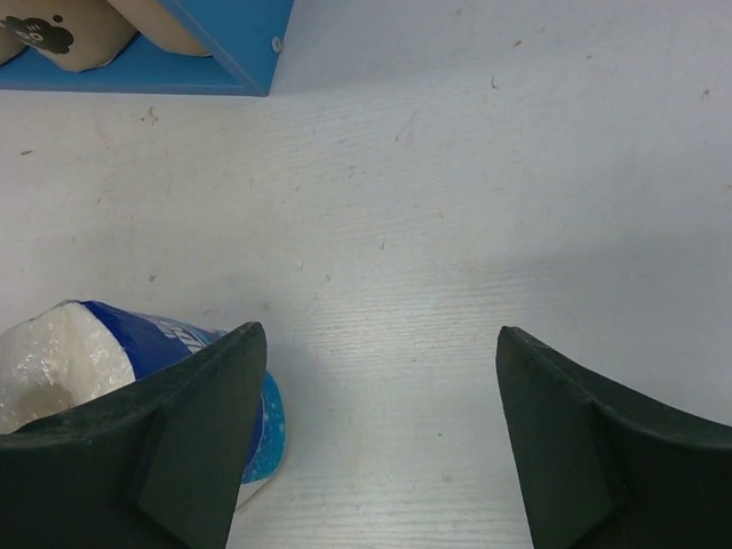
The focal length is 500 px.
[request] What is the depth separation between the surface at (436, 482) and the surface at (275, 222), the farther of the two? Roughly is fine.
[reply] That's about 7 centimetres.
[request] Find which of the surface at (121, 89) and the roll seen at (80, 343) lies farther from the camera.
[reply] The surface at (121, 89) sits farther back.
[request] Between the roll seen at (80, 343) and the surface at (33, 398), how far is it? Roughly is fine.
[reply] Just about 3 centimetres.
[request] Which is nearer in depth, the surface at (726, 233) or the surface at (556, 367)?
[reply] the surface at (556, 367)
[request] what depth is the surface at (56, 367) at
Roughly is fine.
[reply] Close to 21 centimetres.
